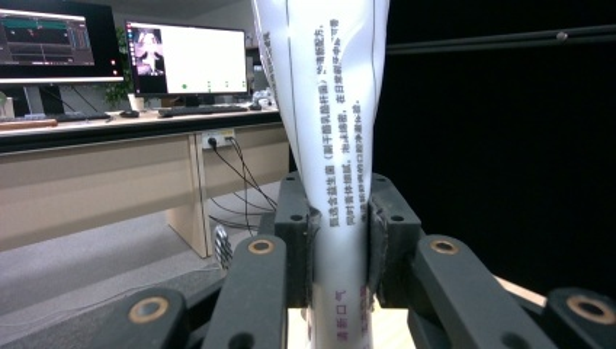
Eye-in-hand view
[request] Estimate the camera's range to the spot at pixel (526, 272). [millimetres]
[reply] 954 millimetres
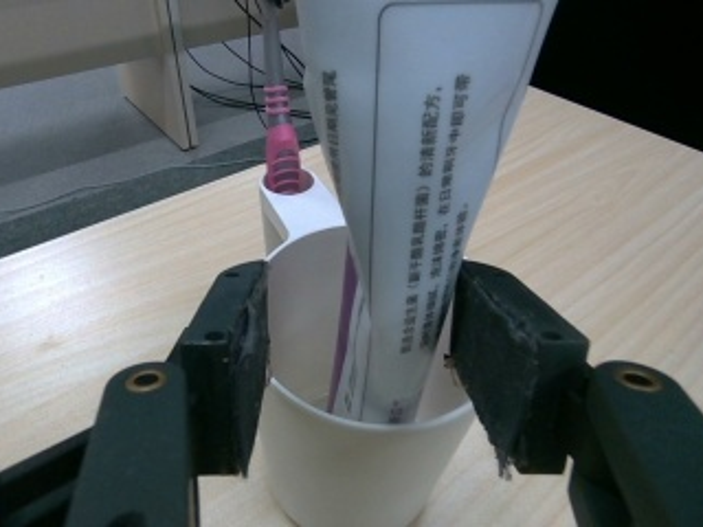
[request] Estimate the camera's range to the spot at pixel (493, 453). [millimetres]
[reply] 209 millimetres
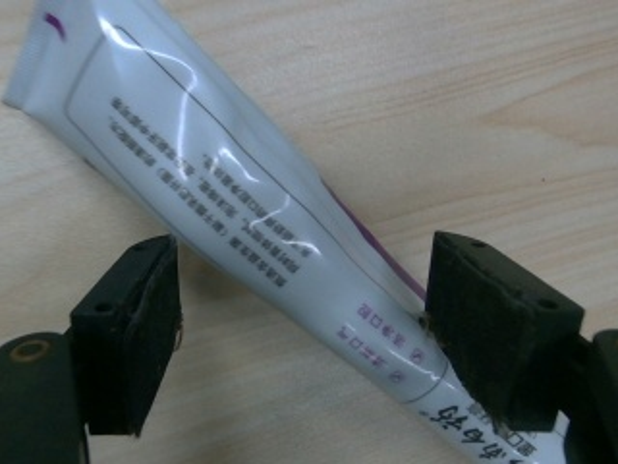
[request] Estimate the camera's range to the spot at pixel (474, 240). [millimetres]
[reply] 92 millimetres
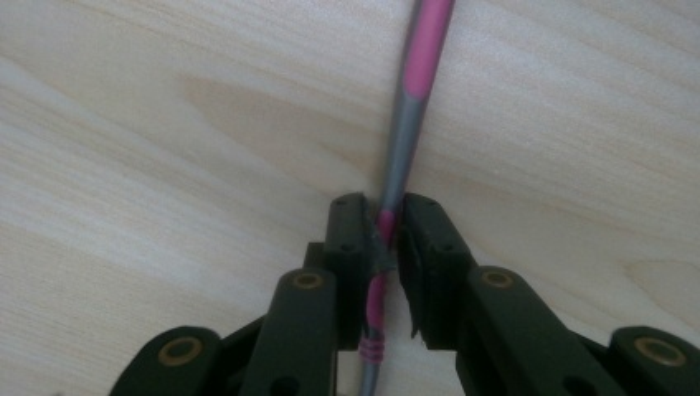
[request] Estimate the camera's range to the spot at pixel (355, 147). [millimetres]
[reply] 107 millimetres
